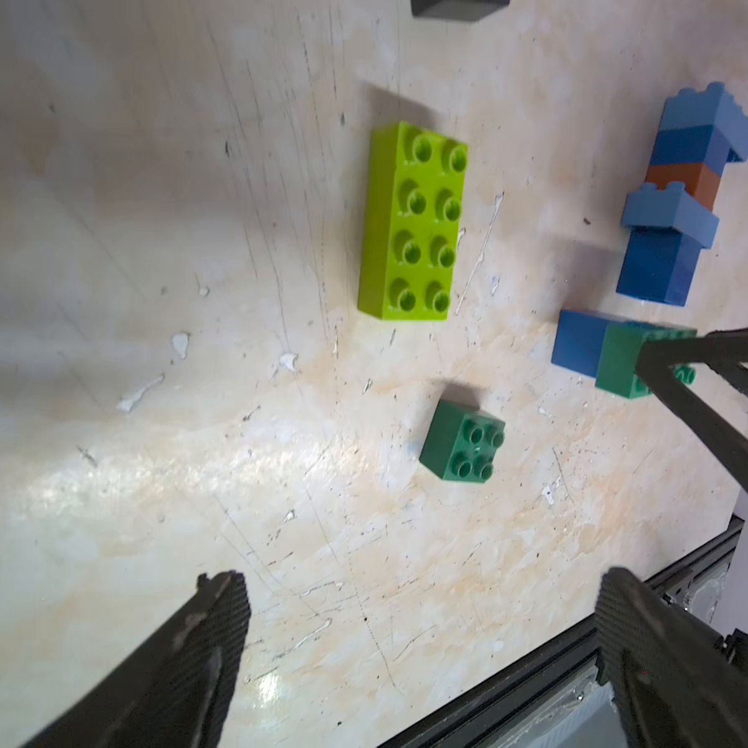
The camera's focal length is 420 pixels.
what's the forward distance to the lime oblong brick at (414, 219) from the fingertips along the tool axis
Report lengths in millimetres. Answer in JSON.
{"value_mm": 92}
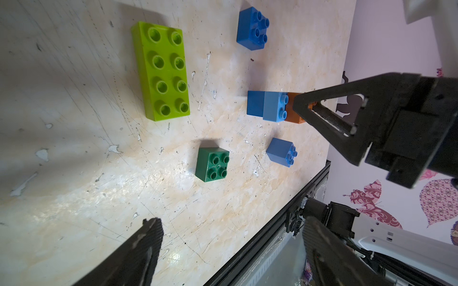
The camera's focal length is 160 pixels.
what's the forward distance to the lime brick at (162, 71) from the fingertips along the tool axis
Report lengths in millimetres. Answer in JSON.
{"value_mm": 65}
